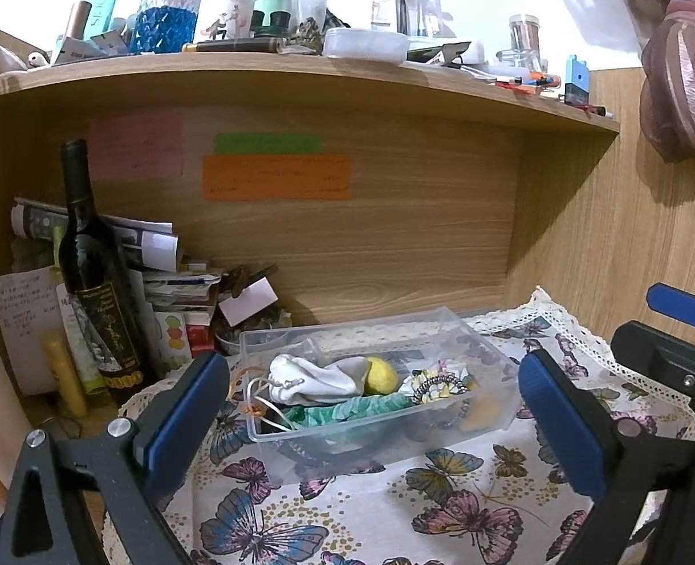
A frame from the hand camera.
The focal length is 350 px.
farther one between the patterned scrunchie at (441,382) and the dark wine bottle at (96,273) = patterned scrunchie
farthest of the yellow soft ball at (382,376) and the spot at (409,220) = spot at (409,220)
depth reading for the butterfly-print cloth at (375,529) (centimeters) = 22.6
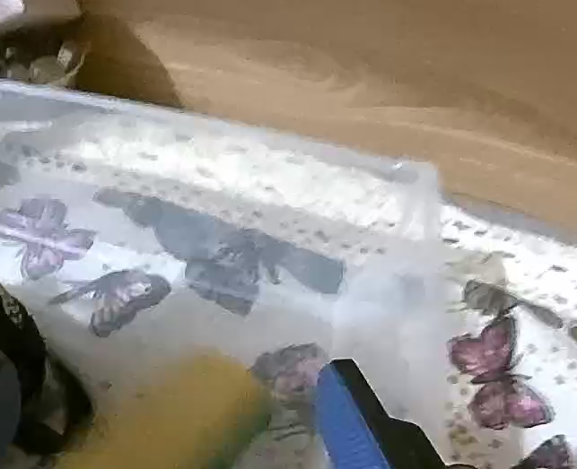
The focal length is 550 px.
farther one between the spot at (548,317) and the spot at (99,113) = spot at (548,317)
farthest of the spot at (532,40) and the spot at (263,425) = spot at (532,40)
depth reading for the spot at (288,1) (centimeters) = 30.3
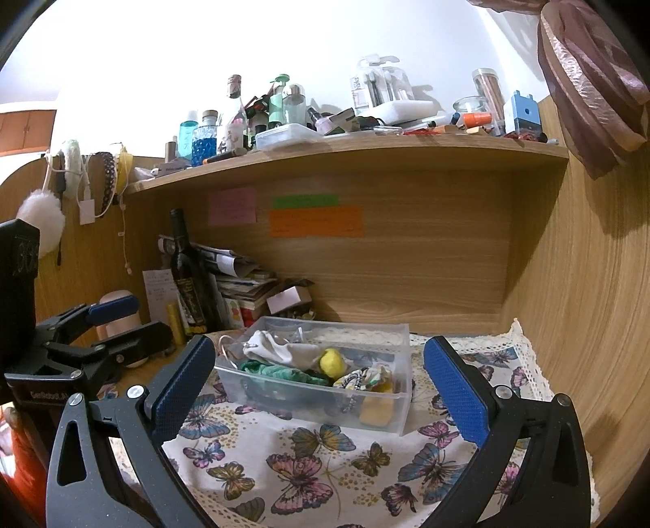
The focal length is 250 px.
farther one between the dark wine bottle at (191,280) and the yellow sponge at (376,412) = dark wine bottle
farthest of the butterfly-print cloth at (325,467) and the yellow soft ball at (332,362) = yellow soft ball
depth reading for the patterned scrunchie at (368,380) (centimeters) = 28.7
